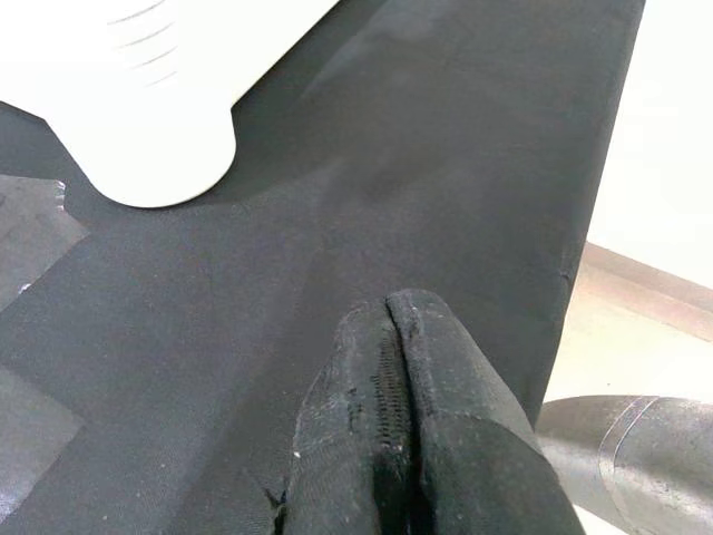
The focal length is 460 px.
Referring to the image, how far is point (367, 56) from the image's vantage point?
0.944 ft

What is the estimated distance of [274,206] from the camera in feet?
0.719

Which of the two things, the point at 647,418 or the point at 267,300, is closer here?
the point at 267,300

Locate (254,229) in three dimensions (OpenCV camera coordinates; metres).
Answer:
(-0.050, -0.019, 0.212)

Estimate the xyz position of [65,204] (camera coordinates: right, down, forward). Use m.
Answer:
(-0.139, -0.031, 0.213)

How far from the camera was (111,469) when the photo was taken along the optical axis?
0.518 feet

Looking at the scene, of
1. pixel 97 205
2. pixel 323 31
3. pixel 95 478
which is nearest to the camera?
pixel 95 478

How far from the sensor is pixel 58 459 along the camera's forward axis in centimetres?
15.9

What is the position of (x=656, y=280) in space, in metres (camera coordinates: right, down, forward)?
(0.700, 0.023, 1.087)

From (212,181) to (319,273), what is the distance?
0.069 meters

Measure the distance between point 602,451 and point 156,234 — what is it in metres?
0.371

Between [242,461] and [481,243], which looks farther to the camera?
[481,243]

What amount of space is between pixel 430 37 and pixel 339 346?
0.285 meters

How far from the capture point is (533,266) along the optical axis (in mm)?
219

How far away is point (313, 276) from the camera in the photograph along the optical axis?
201 millimetres

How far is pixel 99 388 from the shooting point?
6.77 inches

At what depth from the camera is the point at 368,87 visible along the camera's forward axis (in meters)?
0.272

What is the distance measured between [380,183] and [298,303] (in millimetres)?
80

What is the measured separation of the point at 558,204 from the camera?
0.239 m

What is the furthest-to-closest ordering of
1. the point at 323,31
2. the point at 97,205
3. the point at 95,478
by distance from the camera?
the point at 323,31, the point at 97,205, the point at 95,478

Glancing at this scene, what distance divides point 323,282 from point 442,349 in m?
0.133

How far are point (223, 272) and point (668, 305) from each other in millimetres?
1177

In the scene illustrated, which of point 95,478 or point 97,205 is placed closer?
point 95,478
